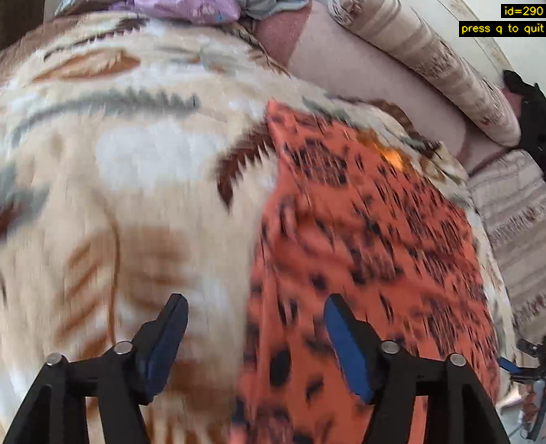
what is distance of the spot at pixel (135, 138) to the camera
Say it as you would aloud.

One hundred ninety-four millimetres.

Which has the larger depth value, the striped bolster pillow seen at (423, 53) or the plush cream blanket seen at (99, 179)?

The striped bolster pillow.

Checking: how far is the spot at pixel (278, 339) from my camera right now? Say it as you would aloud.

One hundred forty-nine millimetres.

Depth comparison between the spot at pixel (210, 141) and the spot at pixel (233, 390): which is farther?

The spot at pixel (210, 141).

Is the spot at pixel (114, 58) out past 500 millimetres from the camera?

No.

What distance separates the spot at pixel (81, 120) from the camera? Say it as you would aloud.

One hundred seventy-seven millimetres.

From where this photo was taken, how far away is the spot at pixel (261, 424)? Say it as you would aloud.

One hundred thirteen millimetres.

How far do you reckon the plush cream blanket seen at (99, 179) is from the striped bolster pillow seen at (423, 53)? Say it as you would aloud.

Six hundred forty millimetres.

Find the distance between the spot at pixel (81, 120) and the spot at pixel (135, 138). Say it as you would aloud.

Sixty-eight millimetres.

